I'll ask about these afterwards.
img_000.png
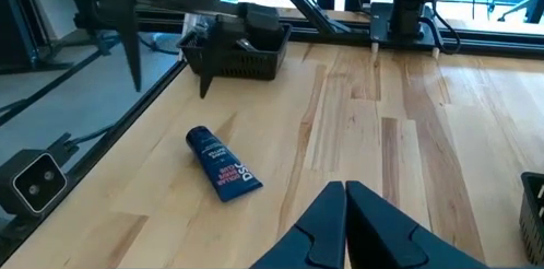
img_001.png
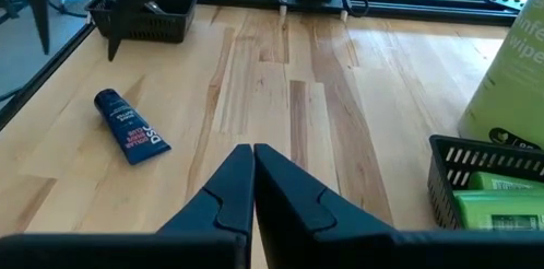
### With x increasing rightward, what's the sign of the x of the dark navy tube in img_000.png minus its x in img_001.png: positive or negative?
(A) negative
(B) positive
B

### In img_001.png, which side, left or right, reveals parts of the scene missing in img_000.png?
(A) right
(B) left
A

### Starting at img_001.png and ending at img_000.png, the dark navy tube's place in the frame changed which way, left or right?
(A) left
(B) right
B

